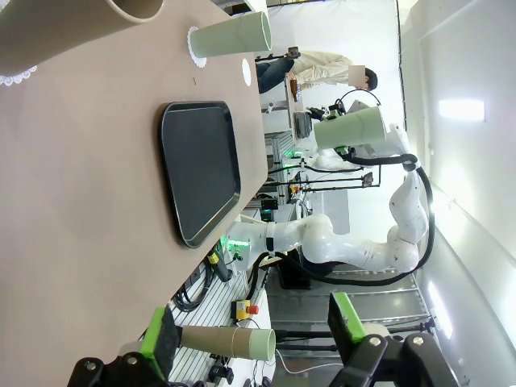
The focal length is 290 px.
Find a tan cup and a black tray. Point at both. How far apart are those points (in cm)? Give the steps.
Tan cup: at (40, 30), depth ≈ 12.9 cm
Black tray: at (197, 148), depth ≈ 57.5 cm
Difference in the image plane ≈ 2.7 cm
Depth difference = 57.5 − 12.9 = 44.6 cm
Distance = √(difference in the image plane² + depth difference²) = √(2.7² + 44.6²) = 44.7 cm
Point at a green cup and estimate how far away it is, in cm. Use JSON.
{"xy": [244, 34], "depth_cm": 51.8}
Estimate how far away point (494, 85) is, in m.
1.709
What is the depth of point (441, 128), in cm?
294.2
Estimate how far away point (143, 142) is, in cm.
40.1
